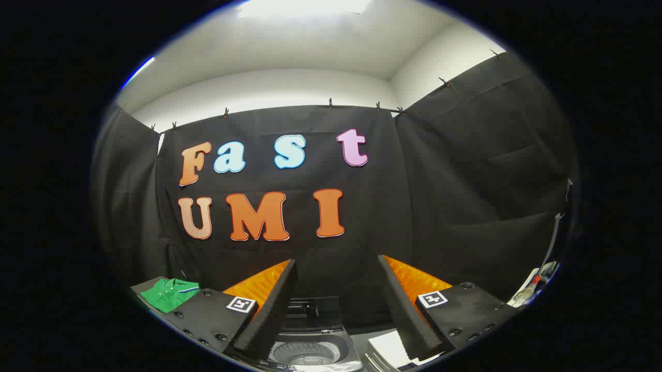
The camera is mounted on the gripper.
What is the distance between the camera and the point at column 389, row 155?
118.8 cm.
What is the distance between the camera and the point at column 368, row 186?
110.3 cm.
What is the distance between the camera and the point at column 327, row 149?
112.4 cm.
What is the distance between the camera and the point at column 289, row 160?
106.6 cm.
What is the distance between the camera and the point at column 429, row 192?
96.4 cm.
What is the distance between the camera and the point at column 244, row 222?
93.5 cm.
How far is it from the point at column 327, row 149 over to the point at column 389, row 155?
46.5 cm.
